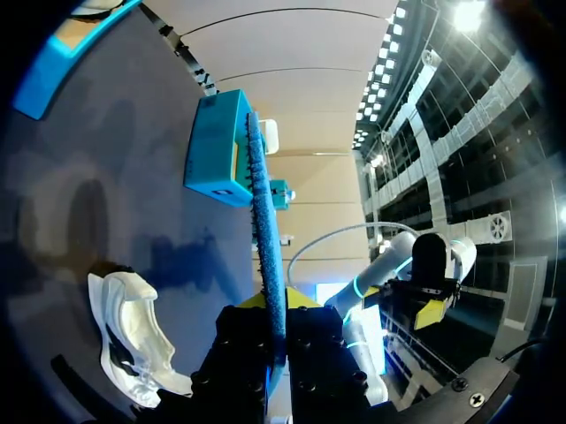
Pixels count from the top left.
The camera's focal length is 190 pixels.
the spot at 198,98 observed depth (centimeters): 46
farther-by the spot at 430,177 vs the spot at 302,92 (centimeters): 169
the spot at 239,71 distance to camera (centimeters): 154
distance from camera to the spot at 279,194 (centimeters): 197
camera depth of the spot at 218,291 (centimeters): 62
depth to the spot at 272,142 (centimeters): 213
